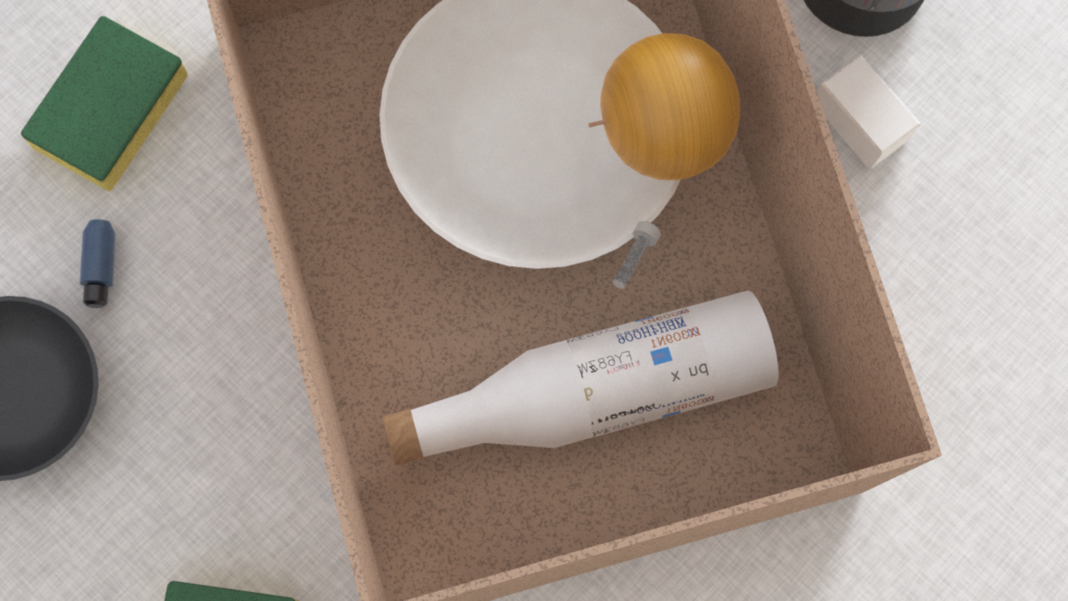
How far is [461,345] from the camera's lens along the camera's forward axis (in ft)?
3.145

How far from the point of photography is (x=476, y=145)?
0.985 meters

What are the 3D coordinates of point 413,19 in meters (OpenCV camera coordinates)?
(-0.079, -0.183, 1.008)

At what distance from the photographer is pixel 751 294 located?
0.923 m

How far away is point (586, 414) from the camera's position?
898mm

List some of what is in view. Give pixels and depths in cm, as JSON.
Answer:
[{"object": "sponge", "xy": [105, 103], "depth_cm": 96.3}, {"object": "bowl", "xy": [516, 129], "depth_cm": 98.9}]

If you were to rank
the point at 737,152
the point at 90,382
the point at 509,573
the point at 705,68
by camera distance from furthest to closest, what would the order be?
the point at 737,152 > the point at 90,382 > the point at 705,68 > the point at 509,573

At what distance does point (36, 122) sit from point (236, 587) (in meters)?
0.312

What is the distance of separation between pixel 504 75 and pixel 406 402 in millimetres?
220

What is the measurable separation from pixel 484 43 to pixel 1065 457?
1.457 ft

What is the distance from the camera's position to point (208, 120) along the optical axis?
991 millimetres

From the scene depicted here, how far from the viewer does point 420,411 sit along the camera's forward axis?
0.908 meters

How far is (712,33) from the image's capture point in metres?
0.991

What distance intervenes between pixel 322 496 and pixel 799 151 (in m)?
0.350

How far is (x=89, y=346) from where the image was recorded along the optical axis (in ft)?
3.033

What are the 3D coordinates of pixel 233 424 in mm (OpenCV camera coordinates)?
(-184, 76, 946)

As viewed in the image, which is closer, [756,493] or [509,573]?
[509,573]

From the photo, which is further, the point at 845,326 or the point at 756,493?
the point at 756,493
